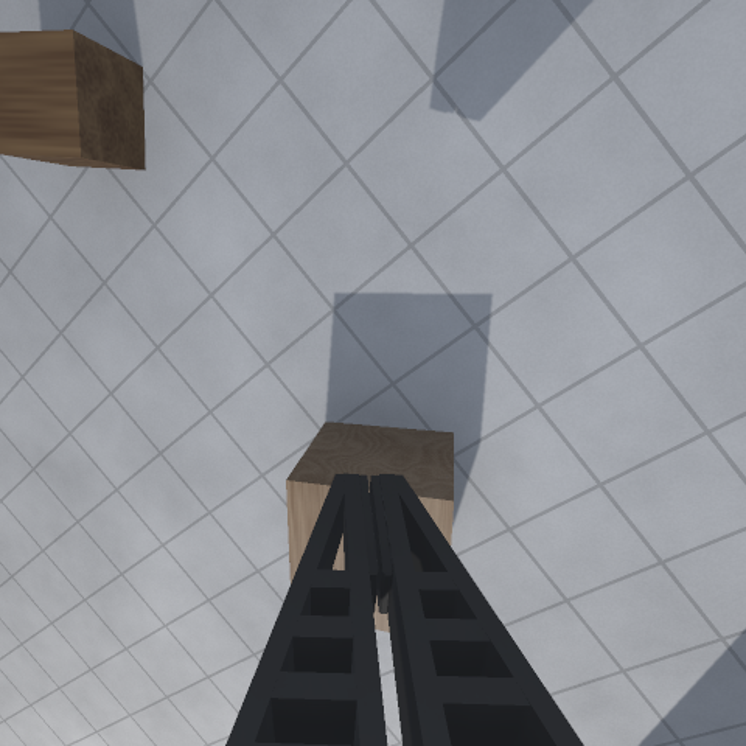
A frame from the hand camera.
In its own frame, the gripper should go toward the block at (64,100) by 9 cm left and 7 cm up.
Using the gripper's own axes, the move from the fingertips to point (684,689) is 13 cm right, 12 cm down and 2 cm forward.
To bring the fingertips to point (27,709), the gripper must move 20 cm left, 28 cm down and 8 cm forward.
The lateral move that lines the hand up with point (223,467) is 5 cm left.
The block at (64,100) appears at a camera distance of 15 cm.
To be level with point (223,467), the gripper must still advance 9 cm.
